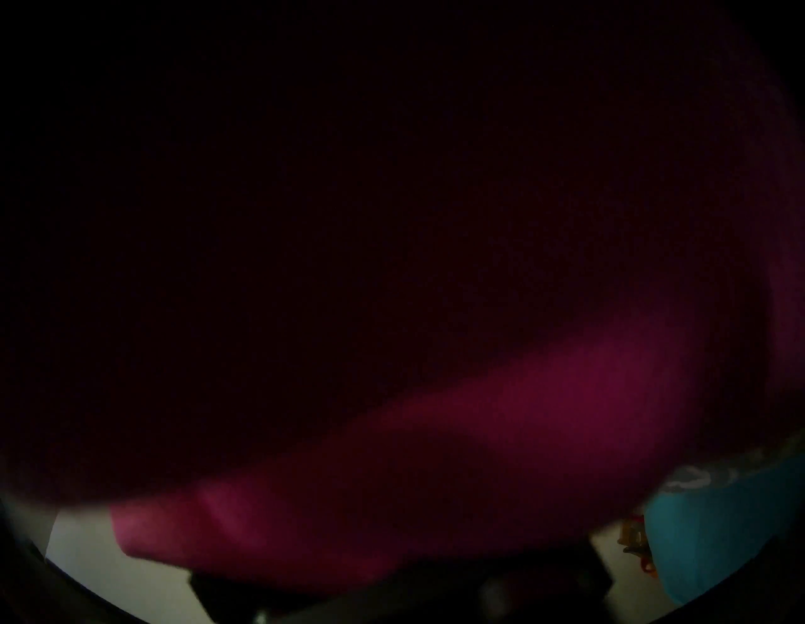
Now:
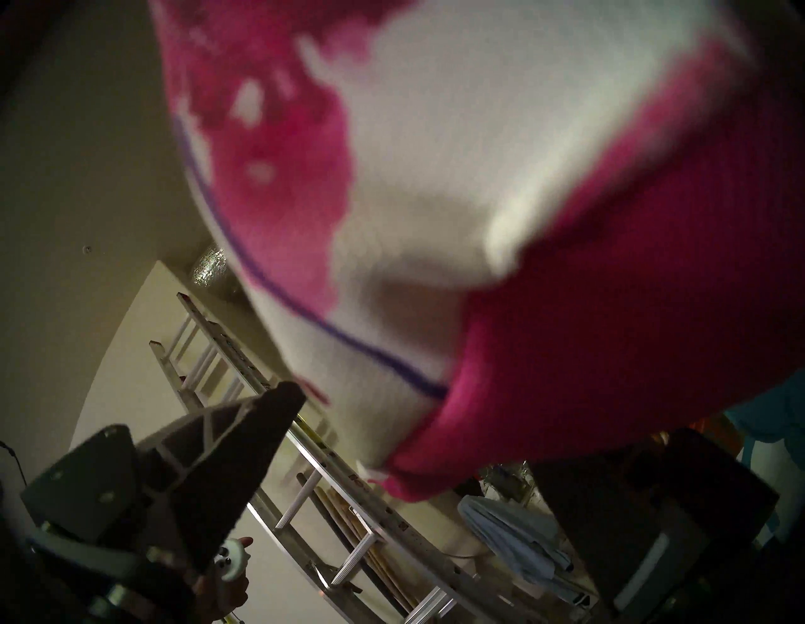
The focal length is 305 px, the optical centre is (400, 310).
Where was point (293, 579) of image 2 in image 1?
out of view
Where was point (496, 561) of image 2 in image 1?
out of view
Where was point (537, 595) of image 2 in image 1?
out of view
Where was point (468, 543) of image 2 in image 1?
out of view
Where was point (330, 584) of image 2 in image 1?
out of view
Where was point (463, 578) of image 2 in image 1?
out of view
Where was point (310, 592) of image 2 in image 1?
out of view
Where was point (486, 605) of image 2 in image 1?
out of view
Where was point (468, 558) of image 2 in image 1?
out of view
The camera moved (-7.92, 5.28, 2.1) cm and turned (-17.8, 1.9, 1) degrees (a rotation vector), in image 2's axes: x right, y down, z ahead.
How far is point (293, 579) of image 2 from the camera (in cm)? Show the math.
Same point in image 1: out of view, so can't triangulate
Depth by eye ≈ 121.0 cm
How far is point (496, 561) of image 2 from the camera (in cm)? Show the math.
Same point in image 1: out of view, so can't triangulate
Depth by eye ≈ 109.9 cm
